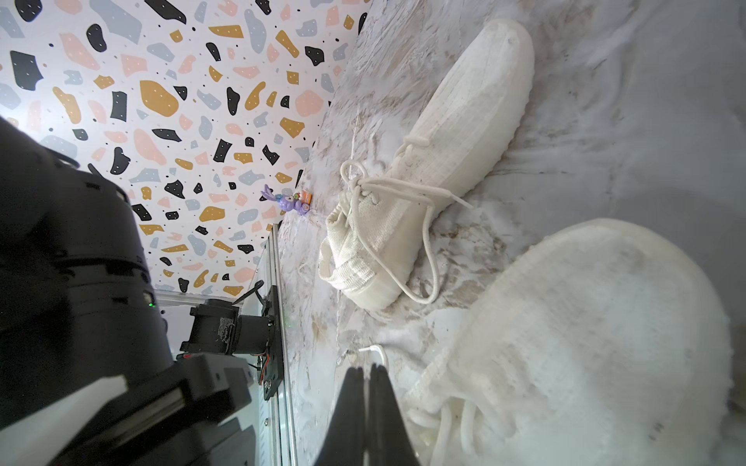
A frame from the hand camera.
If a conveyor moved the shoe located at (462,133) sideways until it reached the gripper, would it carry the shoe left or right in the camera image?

left

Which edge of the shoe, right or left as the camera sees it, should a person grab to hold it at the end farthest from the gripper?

right

